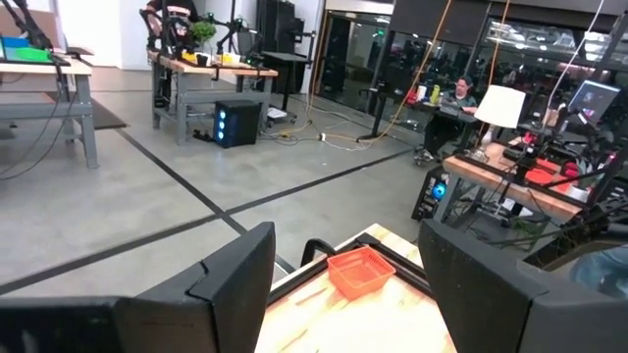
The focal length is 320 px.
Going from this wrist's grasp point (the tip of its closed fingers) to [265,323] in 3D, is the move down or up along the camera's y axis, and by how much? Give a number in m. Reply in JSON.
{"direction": "down", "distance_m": 0.288}

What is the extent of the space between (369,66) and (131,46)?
422.1cm

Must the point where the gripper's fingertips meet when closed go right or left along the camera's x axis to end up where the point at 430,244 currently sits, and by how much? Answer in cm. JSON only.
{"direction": "right", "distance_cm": 2.4}

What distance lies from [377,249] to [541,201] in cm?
128.0

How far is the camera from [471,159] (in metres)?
2.150

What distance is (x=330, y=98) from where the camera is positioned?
6413mm

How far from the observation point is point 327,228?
2.714m

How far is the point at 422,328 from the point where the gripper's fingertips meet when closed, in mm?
759

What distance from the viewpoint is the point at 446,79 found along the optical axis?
4850 millimetres

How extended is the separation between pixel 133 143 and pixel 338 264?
3379mm

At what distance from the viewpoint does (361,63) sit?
5913 mm

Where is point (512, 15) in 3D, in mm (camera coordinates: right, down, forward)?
(2890, -2437, 4650)

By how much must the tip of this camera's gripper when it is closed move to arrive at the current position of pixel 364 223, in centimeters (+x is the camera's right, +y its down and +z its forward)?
(42.3, 37.7, 280.9)

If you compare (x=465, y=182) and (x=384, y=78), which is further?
(x=384, y=78)

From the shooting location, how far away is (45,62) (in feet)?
7.896

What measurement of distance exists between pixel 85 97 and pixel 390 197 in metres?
2.990

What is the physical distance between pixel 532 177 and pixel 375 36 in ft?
14.843

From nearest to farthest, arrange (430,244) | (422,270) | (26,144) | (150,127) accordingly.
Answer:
(430,244) → (422,270) → (26,144) → (150,127)

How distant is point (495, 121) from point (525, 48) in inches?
142.20

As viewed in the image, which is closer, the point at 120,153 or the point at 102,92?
the point at 120,153

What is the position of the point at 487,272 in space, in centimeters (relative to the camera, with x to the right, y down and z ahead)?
(3.7, 2.0, 6.9)

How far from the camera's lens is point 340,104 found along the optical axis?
21.267ft

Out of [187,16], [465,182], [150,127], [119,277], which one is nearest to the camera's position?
[119,277]

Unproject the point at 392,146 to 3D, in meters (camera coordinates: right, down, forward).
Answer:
(1.253, -0.551, 5.267)

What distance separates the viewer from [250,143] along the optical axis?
159.15 inches

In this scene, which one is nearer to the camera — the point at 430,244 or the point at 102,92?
the point at 430,244

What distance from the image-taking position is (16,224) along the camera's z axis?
203.2 cm
